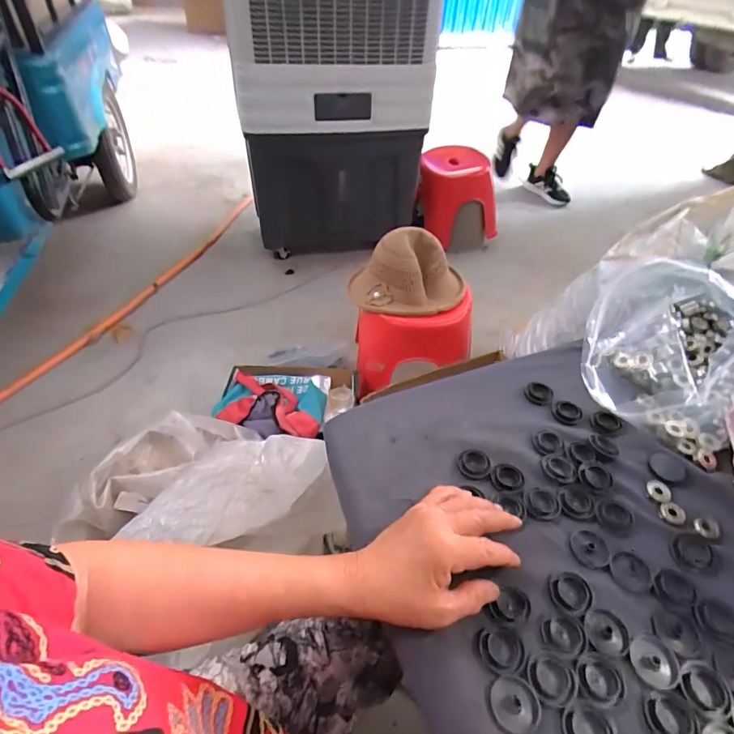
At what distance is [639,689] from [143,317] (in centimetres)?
143.8

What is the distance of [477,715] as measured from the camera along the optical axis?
12.25 inches

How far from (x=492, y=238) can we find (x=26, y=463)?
178.3 centimetres

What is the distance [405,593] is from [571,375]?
366 mm

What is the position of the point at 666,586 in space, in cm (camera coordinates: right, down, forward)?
(25.2, 18.5, 38.1)

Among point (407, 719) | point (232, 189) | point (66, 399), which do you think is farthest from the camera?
point (232, 189)

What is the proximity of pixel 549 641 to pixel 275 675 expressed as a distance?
0.238 metres

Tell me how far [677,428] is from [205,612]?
0.490 m

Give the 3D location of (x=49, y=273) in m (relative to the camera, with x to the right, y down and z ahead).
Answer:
(-1.182, -0.348, 1.684)

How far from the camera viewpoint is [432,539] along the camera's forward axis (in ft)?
1.110

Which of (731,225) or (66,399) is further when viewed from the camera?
(66,399)

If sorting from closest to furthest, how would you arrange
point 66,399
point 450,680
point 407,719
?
point 450,680
point 407,719
point 66,399

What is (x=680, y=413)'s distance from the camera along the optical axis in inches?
19.35

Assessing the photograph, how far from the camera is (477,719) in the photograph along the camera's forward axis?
310 mm

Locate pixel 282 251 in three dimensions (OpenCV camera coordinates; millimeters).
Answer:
(-306, -418, 1640)

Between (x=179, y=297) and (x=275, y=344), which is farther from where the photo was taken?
(x=179, y=297)

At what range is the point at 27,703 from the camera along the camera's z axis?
0.691 feet

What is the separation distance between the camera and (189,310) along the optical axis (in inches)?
60.24

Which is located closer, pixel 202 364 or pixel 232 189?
pixel 202 364

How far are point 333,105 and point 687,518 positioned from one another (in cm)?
134.1

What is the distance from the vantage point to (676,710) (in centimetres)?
31.7

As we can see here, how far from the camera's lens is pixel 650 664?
0.338 metres

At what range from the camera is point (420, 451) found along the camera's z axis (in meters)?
0.469
